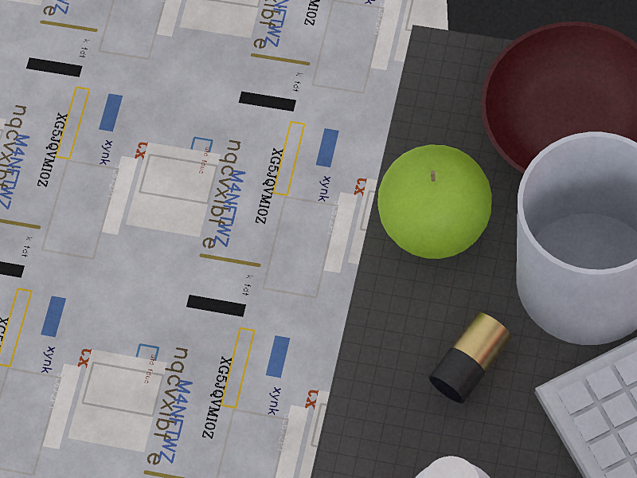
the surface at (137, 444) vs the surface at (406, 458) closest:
The surface at (406, 458)
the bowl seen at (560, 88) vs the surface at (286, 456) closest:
The bowl seen at (560, 88)
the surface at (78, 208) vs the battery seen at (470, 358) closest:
The battery seen at (470, 358)
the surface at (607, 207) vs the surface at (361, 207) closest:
The surface at (607, 207)
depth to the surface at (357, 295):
1.32m
